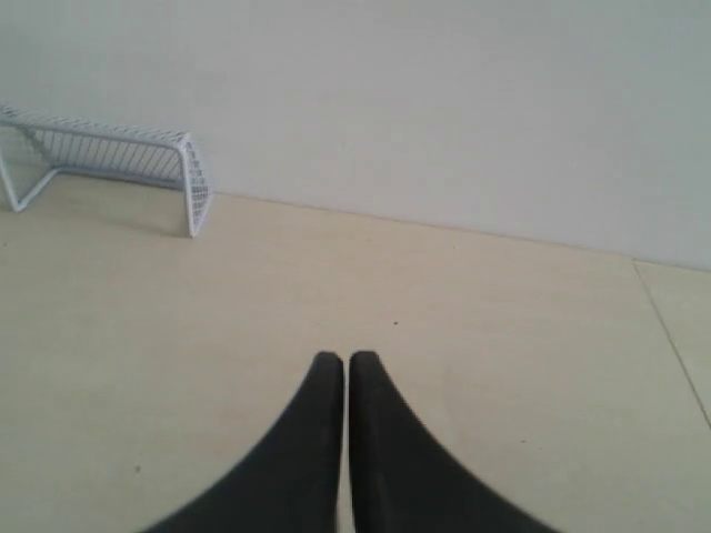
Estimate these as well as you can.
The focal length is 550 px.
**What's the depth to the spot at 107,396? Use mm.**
Approx. 458 mm

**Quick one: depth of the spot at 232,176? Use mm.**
Approx. 657 mm

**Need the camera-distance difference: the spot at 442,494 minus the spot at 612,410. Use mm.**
Approx. -447 mm

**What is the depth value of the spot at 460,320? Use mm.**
Approx. 572 mm

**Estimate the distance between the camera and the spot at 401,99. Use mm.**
Approx. 564 mm

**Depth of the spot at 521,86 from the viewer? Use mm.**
Approx. 542 mm

